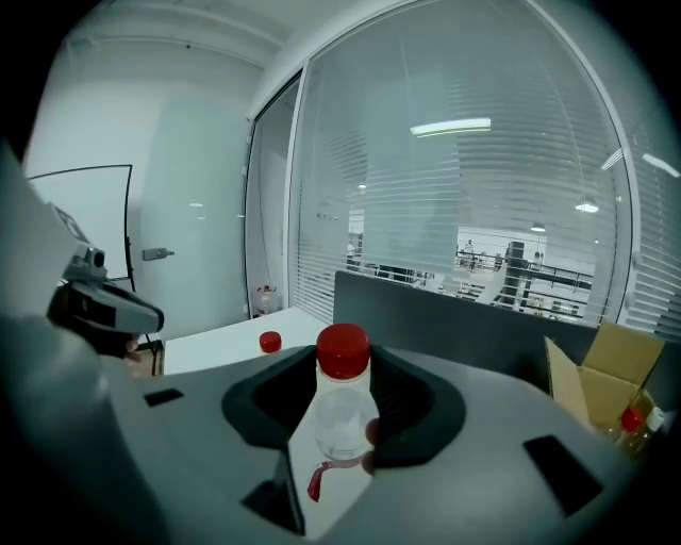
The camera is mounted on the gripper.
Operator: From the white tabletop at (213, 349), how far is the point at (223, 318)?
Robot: about 118.4 cm
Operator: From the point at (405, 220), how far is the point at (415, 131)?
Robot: about 29.5 cm
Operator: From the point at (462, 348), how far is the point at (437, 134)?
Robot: about 59.5 cm
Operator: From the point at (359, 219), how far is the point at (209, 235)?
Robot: about 135.7 cm
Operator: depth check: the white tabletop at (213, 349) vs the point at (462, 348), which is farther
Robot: the white tabletop at (213, 349)
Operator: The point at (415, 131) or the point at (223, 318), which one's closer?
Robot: the point at (415, 131)
